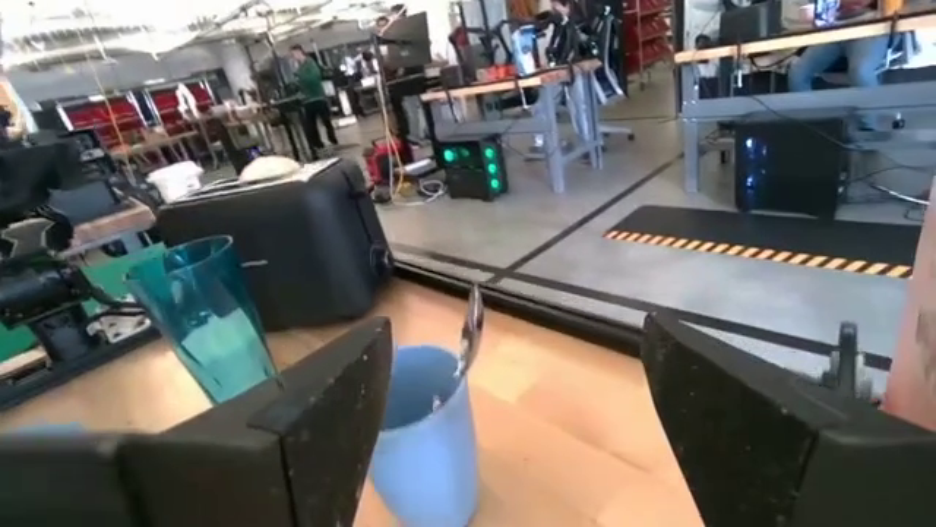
<question>What's the approach-axis offset to the spoon at (471, 330) from the fingertips? [millimetres]</question>
<answer>~132 mm</answer>
<question>right of the claw: the cup at (432, 426)?</question>
<answer>No</answer>
<question>In the hand cam, gripper up or down to aim squarely at the cup at (432, 426)?</question>
<answer>Down</answer>
<question>Is the pointing axis of your fingers within 30 mm of the spoon at (471, 330)?</question>
<answer>No</answer>
